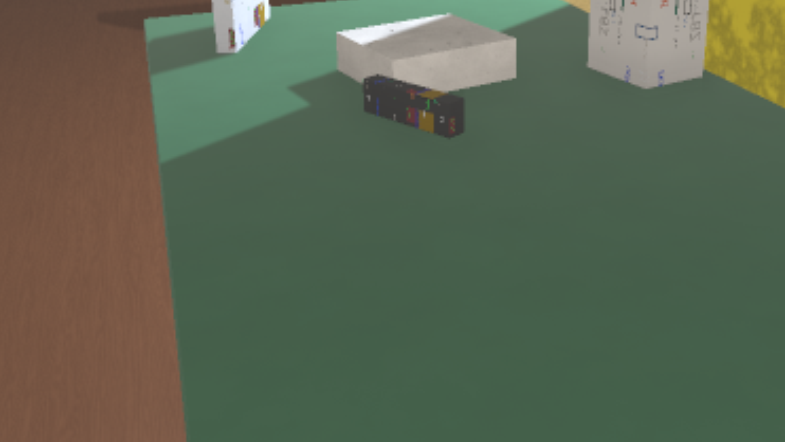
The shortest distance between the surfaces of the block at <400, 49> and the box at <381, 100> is 0.02 m.
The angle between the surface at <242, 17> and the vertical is 1°.
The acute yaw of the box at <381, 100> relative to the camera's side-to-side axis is 46°.
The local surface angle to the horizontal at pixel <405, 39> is 0°.
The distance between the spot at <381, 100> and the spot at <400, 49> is 0.09 m.
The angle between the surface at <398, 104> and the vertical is 0°.
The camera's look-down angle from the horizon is 26°.
